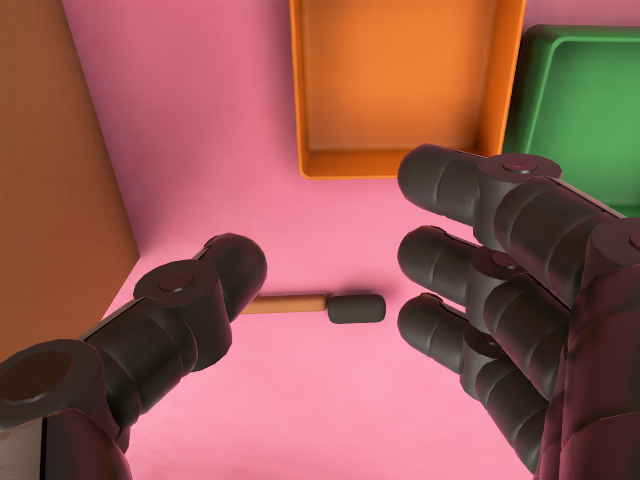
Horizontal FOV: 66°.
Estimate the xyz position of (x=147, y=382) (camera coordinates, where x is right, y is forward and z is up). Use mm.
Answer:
(-34, 97, -28)

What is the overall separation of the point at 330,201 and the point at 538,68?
0.171m

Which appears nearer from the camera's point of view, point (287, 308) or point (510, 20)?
point (510, 20)

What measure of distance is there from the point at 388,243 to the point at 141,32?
0.239 meters

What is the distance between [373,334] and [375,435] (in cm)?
14.4

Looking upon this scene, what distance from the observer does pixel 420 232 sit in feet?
0.419

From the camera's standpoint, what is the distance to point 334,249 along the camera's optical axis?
41.2 cm

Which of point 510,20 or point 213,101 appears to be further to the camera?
point 213,101

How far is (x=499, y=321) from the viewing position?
0.341ft

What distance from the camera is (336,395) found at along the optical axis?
1.648 ft

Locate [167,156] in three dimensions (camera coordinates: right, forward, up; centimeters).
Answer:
(-11.6, 37.3, 6.3)

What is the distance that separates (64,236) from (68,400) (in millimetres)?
257

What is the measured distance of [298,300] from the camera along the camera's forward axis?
428 millimetres

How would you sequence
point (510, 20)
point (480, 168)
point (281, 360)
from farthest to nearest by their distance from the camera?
point (281, 360) → point (510, 20) → point (480, 168)

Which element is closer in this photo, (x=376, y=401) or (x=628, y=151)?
(x=628, y=151)

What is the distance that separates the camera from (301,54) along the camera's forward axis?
321 millimetres

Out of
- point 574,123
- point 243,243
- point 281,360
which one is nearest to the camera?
point 243,243

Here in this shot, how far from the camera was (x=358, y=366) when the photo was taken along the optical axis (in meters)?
0.481

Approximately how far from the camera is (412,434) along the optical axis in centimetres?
53.0

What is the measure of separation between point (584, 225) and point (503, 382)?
4.9 cm

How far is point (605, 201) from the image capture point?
14.91 inches

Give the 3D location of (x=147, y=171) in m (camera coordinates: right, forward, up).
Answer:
(-0.133, 0.380, 0.053)

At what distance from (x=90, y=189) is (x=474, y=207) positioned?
12.18 inches
